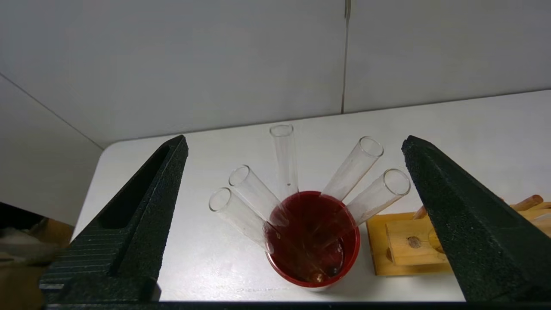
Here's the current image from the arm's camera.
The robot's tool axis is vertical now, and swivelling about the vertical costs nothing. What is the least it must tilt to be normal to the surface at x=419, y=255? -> 6°
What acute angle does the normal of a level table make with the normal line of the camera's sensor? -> 32°
